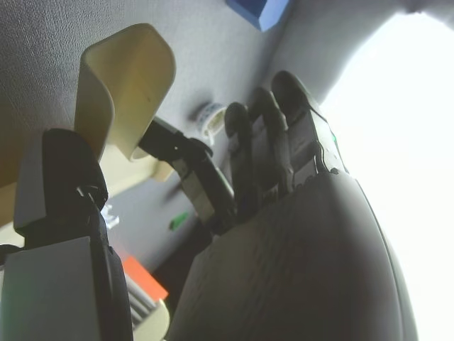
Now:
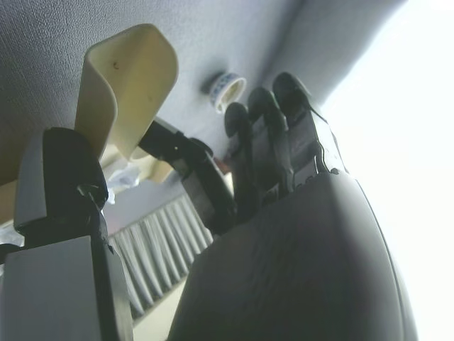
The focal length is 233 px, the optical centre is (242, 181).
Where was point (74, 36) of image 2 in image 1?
[70, 91]
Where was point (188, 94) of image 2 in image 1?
[176, 124]
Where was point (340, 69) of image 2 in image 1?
[317, 96]
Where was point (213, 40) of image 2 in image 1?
[196, 78]
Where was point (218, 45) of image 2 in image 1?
[201, 82]
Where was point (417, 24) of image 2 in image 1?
[381, 57]
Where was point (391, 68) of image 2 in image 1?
[363, 95]
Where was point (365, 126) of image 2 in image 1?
[345, 145]
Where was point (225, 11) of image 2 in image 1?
[205, 54]
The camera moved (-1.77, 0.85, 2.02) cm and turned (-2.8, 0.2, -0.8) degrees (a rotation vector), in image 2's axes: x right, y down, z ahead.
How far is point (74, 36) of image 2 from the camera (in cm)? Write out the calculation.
In image 1: (70, 91)
Lens distortion: small
Corrected for the turn = (70, 91) rotated by (2.8, -0.2, 0.8) degrees = (67, 75)
Disparity in y = 75 − 36 = 39 px
Pixels from centre = 75 − 181 = -106 px
Depth = (focal length × move down − pixels from centre × move ahead) ÷ disparity = (233 × 0.85 − (-106) × 2.02) ÷ 39 = (198.05 − (-214.12)) ÷ 39 = 412.17 ÷ 39 = 10.6 cm
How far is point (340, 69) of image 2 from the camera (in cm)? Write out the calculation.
In image 1: (317, 96)
Lens distortion: small
Corrected for the turn = (317, 96) rotated by (2.8, -0.2, 0.8) degrees = (319, 84)
Disparity in x = 319 − 340 = -21 px
Pixels from centre = 319 − 242 = 77 px
Depth = (focal length × move right − pixels from centre × move ahead) ÷ disparity = (233 × (-1.77) − 77 × 2.02) ÷ (-21) = (-412.41 − 155.54) ÷ (-21) = -567.95 ÷ (-21) = 27.0 cm
